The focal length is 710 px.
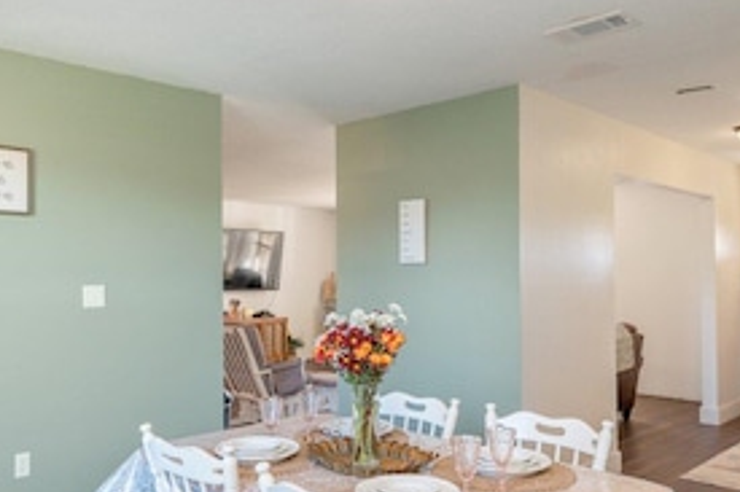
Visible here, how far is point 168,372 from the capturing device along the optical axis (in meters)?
3.93

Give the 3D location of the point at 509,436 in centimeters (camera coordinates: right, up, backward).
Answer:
(39, -54, -201)

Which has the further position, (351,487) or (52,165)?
(52,165)

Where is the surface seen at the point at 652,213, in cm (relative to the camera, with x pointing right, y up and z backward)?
(291, 31, -768)

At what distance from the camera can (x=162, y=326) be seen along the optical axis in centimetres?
392

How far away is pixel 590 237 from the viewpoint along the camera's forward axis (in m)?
4.80

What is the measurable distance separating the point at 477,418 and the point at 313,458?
2.26 m

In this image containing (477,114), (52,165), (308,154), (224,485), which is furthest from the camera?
(308,154)

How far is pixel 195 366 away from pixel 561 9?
8.74ft

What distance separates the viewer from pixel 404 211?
4.64m

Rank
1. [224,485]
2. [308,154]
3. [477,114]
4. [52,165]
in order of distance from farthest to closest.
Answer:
1. [308,154]
2. [477,114]
3. [52,165]
4. [224,485]

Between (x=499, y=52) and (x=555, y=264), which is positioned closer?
(x=499, y=52)

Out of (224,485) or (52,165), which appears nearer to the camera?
(224,485)

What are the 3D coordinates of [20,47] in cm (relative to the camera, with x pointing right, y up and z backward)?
(-166, 93, -332)

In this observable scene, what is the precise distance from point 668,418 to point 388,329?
5207 mm

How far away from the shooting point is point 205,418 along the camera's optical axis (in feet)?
13.3

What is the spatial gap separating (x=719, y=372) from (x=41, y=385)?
546 centimetres

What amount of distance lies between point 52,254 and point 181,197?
0.82 meters

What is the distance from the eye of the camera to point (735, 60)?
374 centimetres

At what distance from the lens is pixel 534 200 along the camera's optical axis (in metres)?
4.25

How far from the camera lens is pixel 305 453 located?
2.31 meters

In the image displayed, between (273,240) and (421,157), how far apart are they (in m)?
5.70

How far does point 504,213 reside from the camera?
4.20 metres
